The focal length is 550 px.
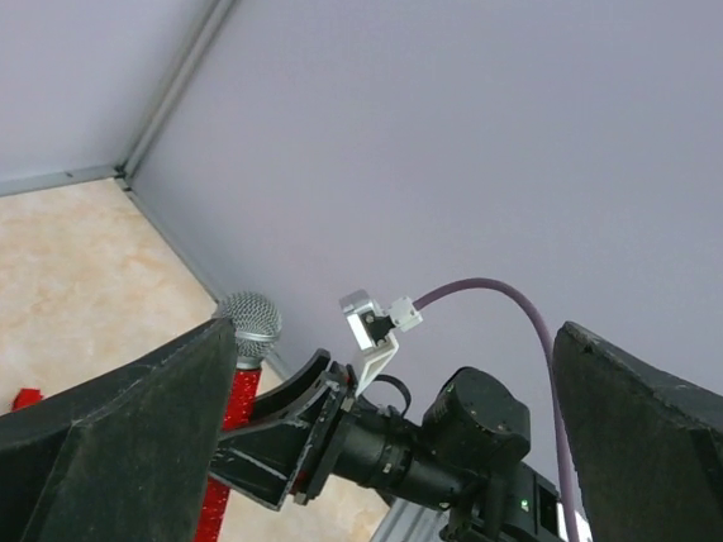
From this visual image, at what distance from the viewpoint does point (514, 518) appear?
1.328 ft

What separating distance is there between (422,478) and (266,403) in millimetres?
134

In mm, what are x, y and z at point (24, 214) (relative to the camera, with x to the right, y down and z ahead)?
(-472, -79, 785)

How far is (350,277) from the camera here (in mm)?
857

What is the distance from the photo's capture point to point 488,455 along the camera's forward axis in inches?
15.35

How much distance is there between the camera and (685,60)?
57.5 cm

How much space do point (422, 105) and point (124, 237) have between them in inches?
19.77

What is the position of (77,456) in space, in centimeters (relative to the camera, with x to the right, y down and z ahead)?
(-3.9, 2.6, 7.7)

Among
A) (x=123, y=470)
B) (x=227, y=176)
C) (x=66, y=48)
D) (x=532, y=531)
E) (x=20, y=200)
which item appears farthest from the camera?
(x=227, y=176)

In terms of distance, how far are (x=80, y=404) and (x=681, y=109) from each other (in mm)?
675

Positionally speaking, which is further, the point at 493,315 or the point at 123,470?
the point at 493,315

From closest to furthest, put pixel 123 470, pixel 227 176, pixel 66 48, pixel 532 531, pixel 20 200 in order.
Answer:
pixel 123 470 → pixel 532 531 → pixel 66 48 → pixel 20 200 → pixel 227 176

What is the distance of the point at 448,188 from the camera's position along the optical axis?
29.16 inches

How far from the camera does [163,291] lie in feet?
2.788

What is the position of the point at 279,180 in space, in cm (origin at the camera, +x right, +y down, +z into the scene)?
(-12.8, -14.2, 86.2)

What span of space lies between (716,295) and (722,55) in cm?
27.3

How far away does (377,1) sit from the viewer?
70.8 centimetres

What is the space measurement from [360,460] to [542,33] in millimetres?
524

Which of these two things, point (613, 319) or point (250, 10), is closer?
point (613, 319)

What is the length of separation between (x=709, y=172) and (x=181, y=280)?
750mm

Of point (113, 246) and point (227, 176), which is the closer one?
point (113, 246)

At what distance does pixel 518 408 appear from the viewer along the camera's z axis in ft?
1.312

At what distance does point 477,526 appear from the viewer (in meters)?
0.401
